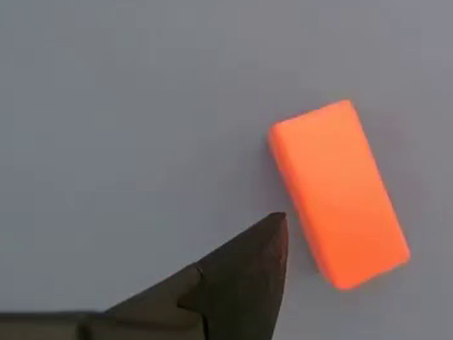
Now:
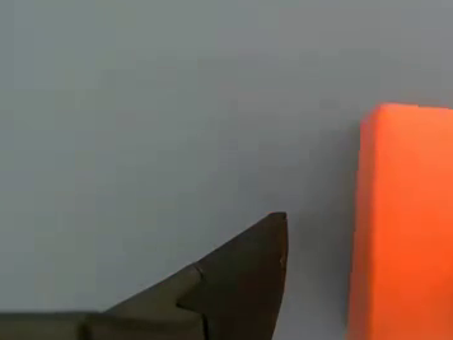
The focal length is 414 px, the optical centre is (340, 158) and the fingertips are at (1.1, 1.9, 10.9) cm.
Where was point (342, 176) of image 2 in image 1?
[264, 186]
